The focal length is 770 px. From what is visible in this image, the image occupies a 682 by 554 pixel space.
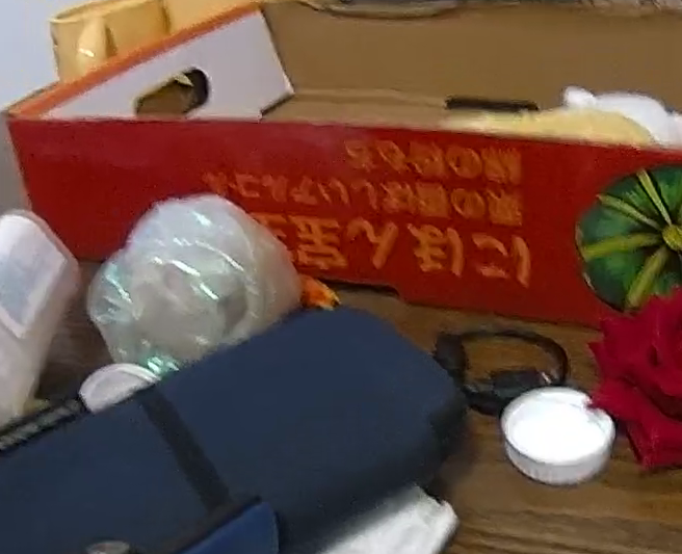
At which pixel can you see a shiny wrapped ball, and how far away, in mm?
(190, 279), 229 mm

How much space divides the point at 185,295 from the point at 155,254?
1.7 centimetres

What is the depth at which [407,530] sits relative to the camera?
0.18 meters

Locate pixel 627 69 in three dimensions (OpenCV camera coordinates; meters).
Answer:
(0.159, -0.122, 0.411)

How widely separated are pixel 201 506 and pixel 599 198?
146 millimetres

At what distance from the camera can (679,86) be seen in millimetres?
401

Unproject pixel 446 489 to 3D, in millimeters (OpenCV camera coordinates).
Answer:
(27, 57, 200)

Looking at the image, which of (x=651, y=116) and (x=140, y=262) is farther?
(x=651, y=116)

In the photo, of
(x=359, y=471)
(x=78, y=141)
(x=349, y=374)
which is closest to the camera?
(x=359, y=471)

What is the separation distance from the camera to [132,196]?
312 millimetres

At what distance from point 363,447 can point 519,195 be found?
0.338 feet

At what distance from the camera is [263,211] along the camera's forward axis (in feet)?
0.94

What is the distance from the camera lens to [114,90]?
1.269 ft

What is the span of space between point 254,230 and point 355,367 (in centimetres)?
7.2

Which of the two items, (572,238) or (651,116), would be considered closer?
(572,238)

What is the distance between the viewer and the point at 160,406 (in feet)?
0.60

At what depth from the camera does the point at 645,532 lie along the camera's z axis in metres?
0.17

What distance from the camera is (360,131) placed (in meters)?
0.25

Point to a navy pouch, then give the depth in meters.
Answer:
[215,433], 0.174 meters
